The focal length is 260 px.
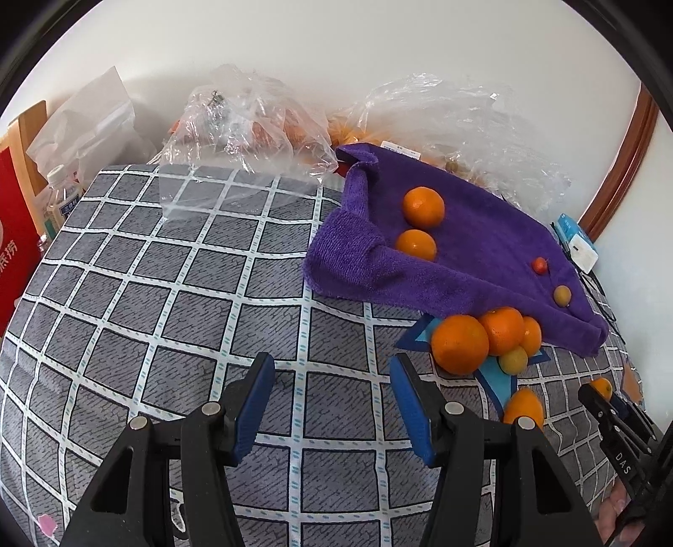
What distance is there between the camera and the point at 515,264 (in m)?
0.253

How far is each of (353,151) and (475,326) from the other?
203 mm

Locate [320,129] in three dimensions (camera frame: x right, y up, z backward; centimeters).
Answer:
(-1.4, 18.0, -24.5)

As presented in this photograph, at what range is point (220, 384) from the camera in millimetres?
116

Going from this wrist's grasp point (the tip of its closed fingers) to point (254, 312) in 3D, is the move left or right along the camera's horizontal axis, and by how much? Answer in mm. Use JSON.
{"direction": "left", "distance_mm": 45}

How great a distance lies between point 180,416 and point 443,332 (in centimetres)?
15.3

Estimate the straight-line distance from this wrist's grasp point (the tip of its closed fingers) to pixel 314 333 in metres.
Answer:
0.019

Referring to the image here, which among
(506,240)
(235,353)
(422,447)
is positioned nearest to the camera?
(422,447)

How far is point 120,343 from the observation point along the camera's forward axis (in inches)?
4.24

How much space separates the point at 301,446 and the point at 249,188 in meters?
0.205

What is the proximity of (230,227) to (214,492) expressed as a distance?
0.179 m

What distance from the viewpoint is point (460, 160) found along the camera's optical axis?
1.118ft

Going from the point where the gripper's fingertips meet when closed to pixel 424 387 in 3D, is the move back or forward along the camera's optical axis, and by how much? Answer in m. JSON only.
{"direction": "back", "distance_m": 0.044}

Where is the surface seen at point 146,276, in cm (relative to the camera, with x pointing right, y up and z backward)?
(-12.4, 1.1, -14.0)

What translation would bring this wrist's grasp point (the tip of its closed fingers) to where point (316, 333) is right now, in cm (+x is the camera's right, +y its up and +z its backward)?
(-0.9, 1.2, -1.1)

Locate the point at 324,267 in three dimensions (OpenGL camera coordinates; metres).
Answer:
(-0.005, 0.015, -0.153)

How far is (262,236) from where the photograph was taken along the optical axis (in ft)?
0.610

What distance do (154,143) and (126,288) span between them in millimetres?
423

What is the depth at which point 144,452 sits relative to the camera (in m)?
0.048

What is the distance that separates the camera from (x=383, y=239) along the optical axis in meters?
0.153

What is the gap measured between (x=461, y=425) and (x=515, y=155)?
1.539ft

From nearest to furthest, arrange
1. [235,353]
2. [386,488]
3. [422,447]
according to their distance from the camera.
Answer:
[422,447]
[386,488]
[235,353]

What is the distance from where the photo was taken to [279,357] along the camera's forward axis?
0.430 feet

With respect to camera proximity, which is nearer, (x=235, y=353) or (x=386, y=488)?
(x=386, y=488)

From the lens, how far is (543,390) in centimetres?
15.7

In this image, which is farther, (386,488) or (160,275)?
(160,275)

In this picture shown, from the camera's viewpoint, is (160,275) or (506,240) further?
(506,240)
